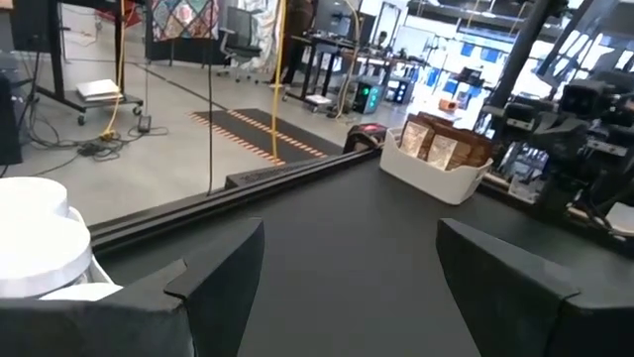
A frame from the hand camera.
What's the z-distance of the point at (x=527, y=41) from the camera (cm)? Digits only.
92.3

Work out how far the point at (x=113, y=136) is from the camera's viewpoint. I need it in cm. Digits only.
246.2

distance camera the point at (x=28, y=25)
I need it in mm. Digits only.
2333

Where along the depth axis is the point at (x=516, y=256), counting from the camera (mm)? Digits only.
75

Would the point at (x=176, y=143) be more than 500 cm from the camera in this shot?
No.

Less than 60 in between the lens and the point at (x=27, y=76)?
No.

